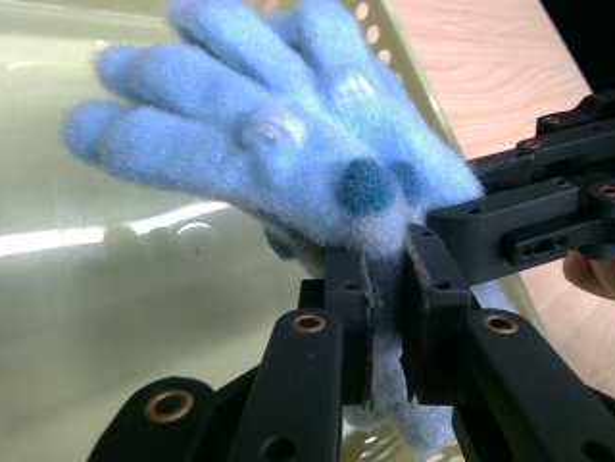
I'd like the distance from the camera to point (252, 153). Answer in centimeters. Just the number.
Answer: 8.8
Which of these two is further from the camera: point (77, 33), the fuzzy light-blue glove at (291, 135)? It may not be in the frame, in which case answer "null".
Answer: point (77, 33)
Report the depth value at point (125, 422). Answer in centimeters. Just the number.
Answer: 5.4
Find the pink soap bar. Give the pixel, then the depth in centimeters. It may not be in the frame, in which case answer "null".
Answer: null
